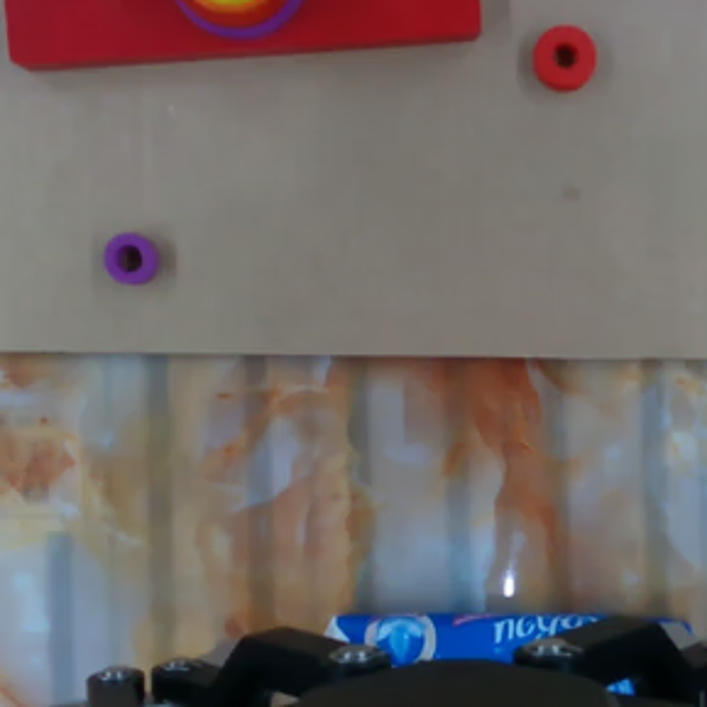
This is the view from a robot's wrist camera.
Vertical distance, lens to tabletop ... 443 mm
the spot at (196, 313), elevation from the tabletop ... 0 mm
